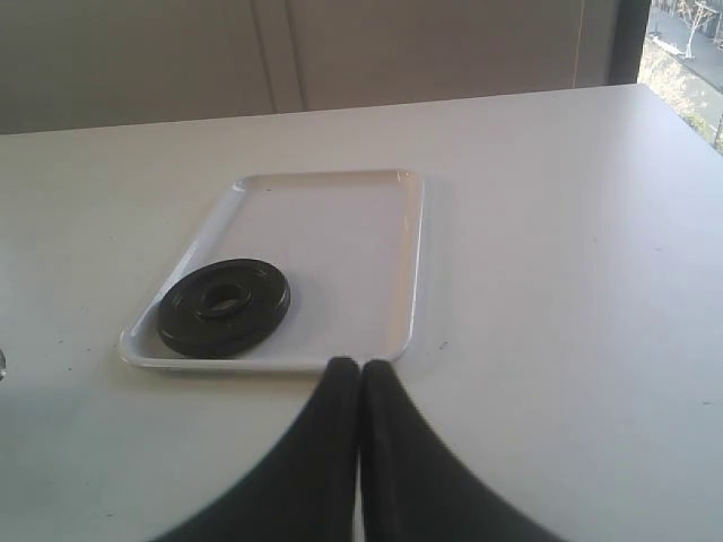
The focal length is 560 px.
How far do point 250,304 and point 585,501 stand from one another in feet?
0.783

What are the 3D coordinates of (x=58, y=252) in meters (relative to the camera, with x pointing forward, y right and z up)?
(0.510, -0.274, -0.007)

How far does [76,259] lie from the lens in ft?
1.629

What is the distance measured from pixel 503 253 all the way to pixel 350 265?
11.6 centimetres

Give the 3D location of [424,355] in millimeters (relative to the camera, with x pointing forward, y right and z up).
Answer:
(347, 40, -69)

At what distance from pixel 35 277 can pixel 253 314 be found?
0.745 feet

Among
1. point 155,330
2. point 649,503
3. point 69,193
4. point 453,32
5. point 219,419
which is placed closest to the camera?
point 649,503

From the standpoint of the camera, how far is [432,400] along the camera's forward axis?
1.042 feet

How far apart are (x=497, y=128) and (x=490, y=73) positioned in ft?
0.694

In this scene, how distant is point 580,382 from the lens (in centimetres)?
31.3

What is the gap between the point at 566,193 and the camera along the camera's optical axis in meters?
0.473

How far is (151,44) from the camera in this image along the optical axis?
2.493 feet

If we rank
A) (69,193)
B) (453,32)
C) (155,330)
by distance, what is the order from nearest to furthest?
1. (155,330)
2. (69,193)
3. (453,32)

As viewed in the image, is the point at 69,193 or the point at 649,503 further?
the point at 69,193

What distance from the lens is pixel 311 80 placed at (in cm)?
78.2

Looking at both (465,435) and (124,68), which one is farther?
(124,68)

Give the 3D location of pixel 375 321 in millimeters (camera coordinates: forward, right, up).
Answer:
(378, 11, -52)

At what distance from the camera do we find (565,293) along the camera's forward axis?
37.5 cm

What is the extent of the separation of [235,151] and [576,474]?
498 millimetres

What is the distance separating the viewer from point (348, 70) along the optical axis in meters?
0.773

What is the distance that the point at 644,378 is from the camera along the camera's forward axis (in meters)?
0.309

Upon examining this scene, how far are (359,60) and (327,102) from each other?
7.6 centimetres

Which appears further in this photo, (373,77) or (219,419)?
(373,77)
